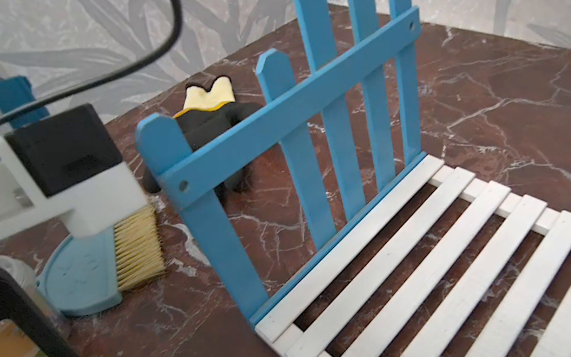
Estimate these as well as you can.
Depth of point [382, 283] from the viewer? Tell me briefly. The camera is 29.5 cm from point [382, 283].
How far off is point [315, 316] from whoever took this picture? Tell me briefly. Estimated at 28.8 cm.
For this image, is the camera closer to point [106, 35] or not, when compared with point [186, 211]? no
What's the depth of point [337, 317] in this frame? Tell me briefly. 27.2 cm.
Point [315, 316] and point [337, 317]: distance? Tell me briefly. I get 2.2 cm.
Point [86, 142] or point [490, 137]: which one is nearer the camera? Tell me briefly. Looks like point [86, 142].
